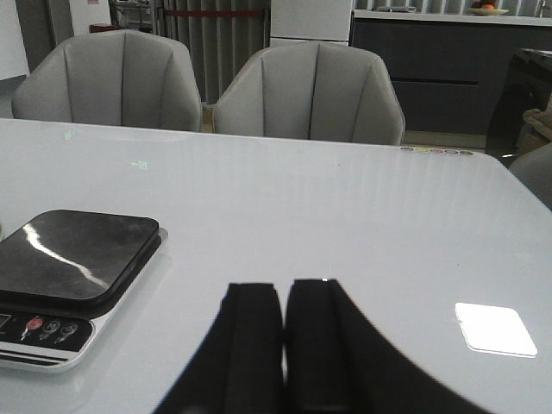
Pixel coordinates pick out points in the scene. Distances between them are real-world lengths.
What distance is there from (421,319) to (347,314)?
33.6cm

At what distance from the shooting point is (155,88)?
1.135m

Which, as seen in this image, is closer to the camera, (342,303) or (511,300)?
(342,303)

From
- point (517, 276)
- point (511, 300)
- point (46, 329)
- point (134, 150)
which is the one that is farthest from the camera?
point (134, 150)

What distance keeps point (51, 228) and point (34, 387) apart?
6.92 inches

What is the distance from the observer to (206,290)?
421 millimetres

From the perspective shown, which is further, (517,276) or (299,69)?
(299,69)

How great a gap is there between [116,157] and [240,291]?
2.302 ft

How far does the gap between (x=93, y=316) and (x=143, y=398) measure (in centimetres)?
8.1

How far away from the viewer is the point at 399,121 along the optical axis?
38.67 inches

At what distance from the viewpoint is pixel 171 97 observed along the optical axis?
1101 millimetres

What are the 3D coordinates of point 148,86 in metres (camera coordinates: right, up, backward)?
(-0.334, 0.295, -1.142)

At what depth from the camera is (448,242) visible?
520 millimetres

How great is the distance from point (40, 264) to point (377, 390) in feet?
1.292

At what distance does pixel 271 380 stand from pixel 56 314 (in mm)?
329

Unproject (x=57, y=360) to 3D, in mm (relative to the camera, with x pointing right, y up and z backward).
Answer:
(-155, -117, -307)

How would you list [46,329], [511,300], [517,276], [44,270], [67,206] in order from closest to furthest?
1. [46,329]
2. [44,270]
3. [511,300]
4. [517,276]
5. [67,206]

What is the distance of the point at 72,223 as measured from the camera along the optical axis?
452 millimetres

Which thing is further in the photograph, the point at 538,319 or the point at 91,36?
the point at 91,36

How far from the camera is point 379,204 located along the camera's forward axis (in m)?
0.611

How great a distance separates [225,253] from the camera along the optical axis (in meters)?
0.482

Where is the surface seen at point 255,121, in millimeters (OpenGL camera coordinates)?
(-47, 199, -1117)

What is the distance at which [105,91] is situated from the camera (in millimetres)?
1166
